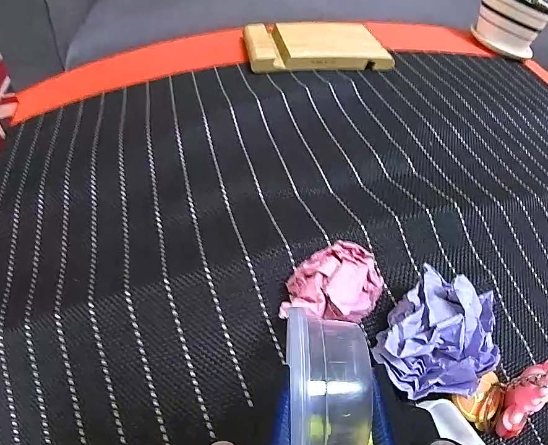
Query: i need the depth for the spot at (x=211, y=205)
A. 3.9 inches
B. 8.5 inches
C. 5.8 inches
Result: B
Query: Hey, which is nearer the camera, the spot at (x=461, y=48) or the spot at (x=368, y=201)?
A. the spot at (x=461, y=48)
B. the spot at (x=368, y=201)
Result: B
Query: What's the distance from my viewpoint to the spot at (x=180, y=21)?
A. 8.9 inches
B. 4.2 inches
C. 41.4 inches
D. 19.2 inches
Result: D
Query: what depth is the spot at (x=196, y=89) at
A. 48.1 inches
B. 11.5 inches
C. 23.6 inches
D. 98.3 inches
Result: B
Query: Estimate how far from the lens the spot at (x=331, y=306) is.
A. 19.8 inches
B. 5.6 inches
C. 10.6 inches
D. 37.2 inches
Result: B
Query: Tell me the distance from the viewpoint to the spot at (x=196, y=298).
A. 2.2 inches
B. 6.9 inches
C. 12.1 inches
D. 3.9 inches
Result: B
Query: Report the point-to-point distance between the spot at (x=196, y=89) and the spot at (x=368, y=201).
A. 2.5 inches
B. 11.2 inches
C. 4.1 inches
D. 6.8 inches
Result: D
